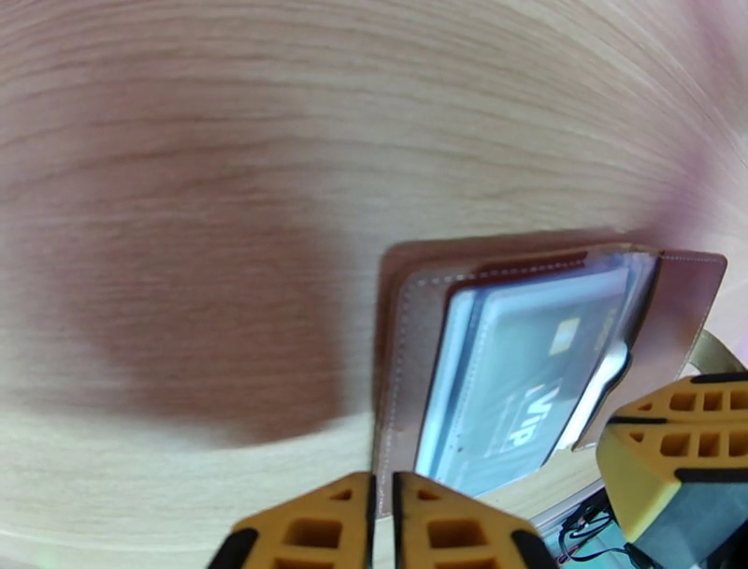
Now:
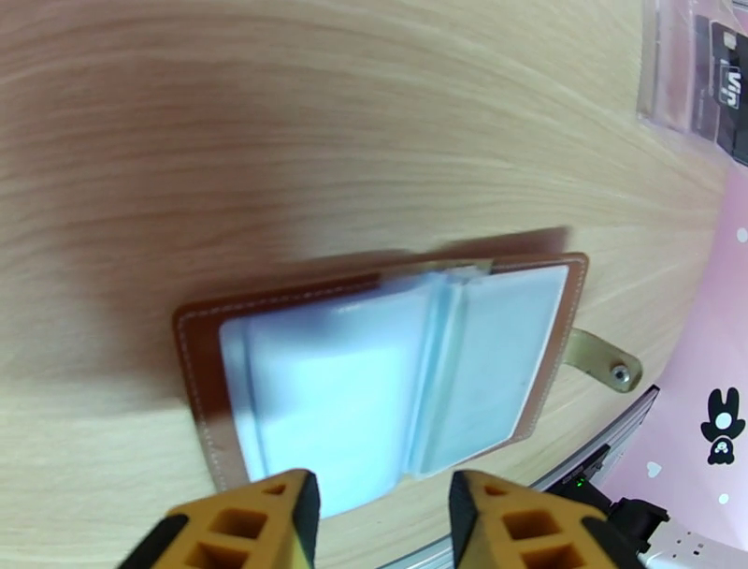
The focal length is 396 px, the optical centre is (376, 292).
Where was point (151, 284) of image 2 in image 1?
[424, 232]
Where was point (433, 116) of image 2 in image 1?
[652, 118]
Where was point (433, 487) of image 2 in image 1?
[548, 466]
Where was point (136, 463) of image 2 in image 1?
[317, 442]
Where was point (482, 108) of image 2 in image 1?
[677, 118]
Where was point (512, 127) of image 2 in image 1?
[689, 139]
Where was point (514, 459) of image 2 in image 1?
hidden
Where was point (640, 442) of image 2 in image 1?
hidden
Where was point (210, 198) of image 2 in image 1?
[505, 151]
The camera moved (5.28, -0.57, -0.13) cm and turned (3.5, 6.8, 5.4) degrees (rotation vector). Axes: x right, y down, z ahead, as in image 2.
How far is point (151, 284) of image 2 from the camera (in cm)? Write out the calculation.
In image 1: (424, 232)
Lens distortion: too large to triangulate
Depth by eye ≈ 8.2 cm
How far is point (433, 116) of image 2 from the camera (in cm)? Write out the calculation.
In image 1: (652, 118)
Lens distortion: too large to triangulate
Depth by eye ≈ 10.1 cm
